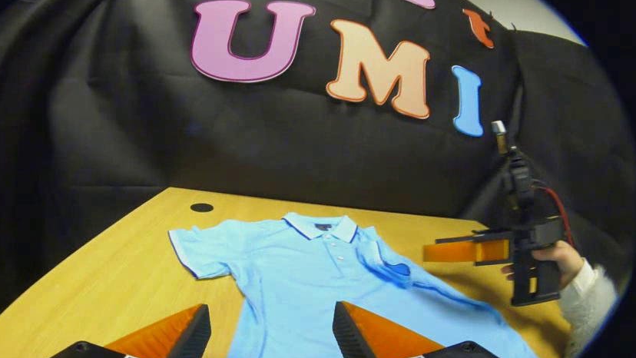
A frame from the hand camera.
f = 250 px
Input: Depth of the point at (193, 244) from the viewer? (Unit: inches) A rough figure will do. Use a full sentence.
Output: From the lens, the point at (193, 244) is about 13 inches away.
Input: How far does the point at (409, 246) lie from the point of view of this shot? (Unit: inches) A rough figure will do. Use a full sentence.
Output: The camera is separated from the point at (409, 246) by 19 inches.
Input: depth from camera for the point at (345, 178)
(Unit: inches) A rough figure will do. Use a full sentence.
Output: The image puts the point at (345, 178) at a depth of 26 inches.
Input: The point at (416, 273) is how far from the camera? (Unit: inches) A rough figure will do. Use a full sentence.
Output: The camera is separated from the point at (416, 273) by 13 inches.
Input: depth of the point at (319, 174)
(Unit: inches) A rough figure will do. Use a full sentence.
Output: The image puts the point at (319, 174) at a depth of 26 inches.
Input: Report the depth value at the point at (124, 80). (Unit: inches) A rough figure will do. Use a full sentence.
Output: Looking through the camera, the point at (124, 80) is about 18 inches away.
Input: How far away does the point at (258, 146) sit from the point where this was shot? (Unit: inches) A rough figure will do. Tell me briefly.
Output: The point at (258, 146) sits 24 inches from the camera.
